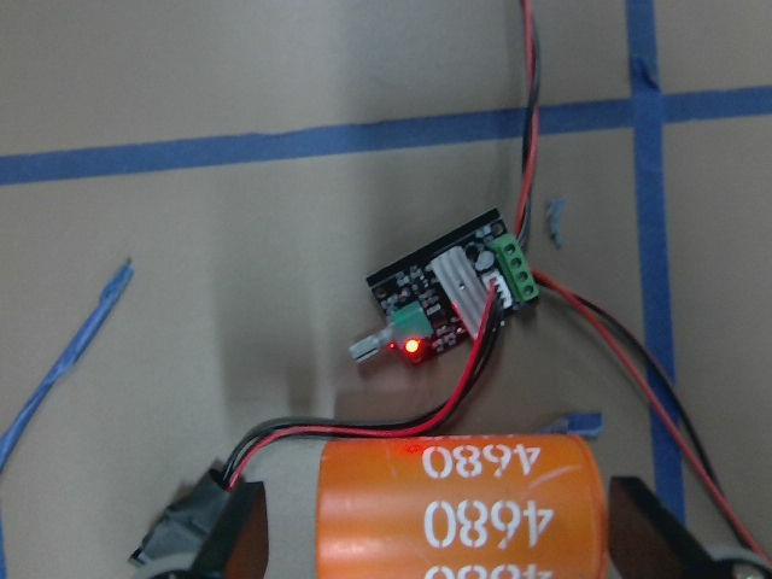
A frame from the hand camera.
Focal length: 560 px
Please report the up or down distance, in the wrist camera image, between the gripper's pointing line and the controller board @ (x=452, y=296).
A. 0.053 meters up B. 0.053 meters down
A.
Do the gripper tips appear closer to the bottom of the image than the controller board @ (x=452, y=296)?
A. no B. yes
B.
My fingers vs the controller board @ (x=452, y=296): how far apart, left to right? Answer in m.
0.008 meters to the right
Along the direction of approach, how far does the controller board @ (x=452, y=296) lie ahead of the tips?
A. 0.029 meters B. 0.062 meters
A.
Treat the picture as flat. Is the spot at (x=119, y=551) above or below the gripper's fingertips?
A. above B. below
B.
